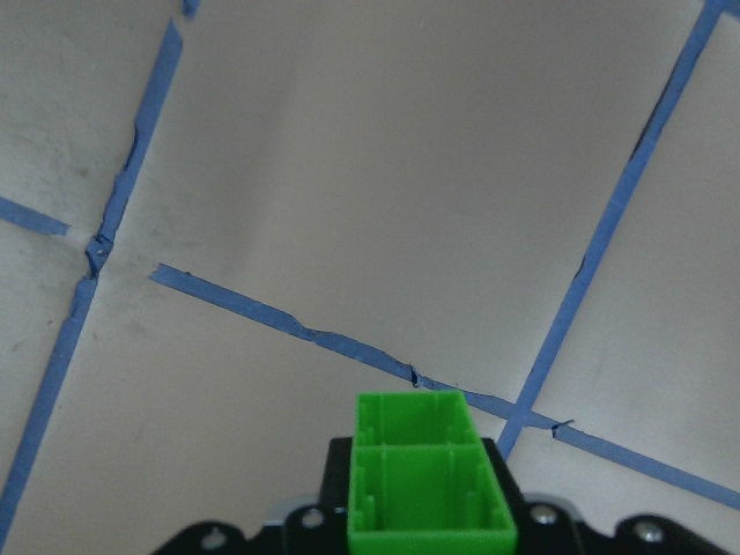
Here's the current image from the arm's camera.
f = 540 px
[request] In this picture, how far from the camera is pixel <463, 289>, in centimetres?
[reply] 28.6 cm
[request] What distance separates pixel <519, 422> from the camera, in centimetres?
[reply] 30.1 cm
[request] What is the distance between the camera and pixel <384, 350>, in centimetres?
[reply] 28.9 cm
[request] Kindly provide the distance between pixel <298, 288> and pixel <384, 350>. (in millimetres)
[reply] 57 mm
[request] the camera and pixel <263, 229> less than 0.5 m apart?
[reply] yes
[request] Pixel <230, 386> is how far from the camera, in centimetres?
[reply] 28.6 cm
